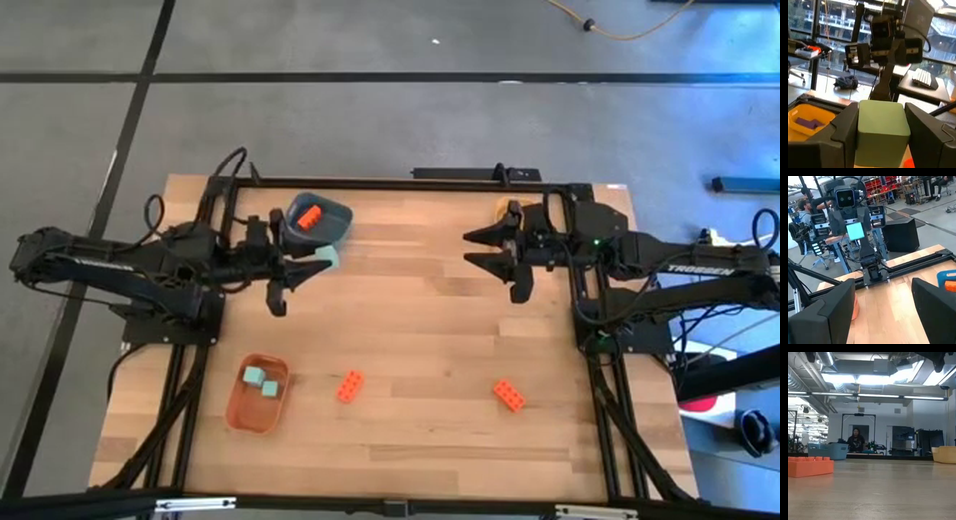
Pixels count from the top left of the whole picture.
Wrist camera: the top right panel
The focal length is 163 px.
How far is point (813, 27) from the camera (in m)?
3.492
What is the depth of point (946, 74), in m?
3.494
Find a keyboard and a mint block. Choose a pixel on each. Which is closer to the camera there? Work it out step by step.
Keyboard: pixel (923, 79), depth ≈ 127.6 cm
Mint block: pixel (882, 134), depth ≈ 8.6 cm
Comparison: 8.6 < 127.6
Closer to the camera: mint block
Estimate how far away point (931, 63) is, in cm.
349.3
